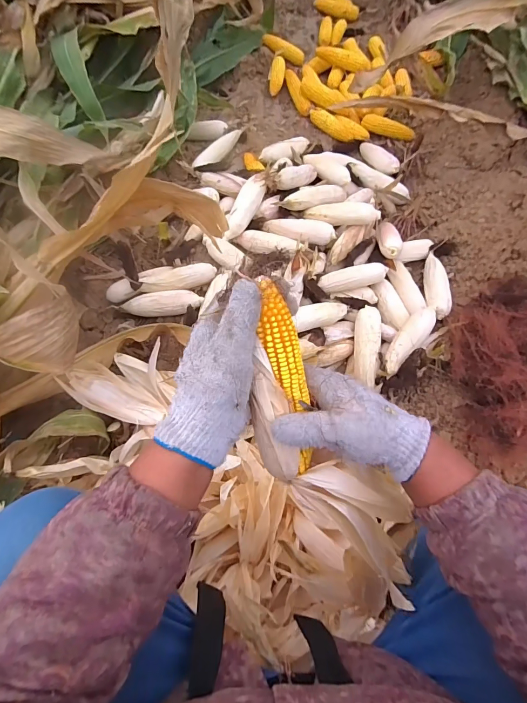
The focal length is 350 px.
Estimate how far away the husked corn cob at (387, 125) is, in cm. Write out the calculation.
Endpoints: (361, 120), (414, 137)
Actual span ≈ 19.5 cm
Span in the image = √((414 - 361)² + (137 - 120)²) = 56 px
Depth = focal length · actual span / span in the image = 350 · 19.5 / 56 = 121.9 cm
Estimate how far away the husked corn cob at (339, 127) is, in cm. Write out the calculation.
Endpoints: (309, 116), (369, 138)
Actual span ≈ 22.7 cm
Span in the image = √((369 - 309)² + (138 - 116)²) = 64 px
Depth = focal length · actual span / span in the image = 350 · 22.7 / 64 = 124.1 cm
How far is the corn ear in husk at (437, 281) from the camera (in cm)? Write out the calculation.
Endpoints: (431, 251), (442, 319)
Actual span ≈ 18.0 cm
Span in the image = √((442 - 431)² + (319 - 251)²) = 69 px
Depth = focal length · actual span / span in the image = 350 · 18.0 / 69 = 91.3 cm
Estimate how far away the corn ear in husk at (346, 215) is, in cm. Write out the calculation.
Endpoints: (303, 214), (380, 212)
Actual span ≈ 20.8 cm
Span in the image = √((380 - 303)² + (214 - 212)²) = 77 px
Depth = focal length · actual span / span in the image = 350 · 20.8 / 77 = 94.5 cm
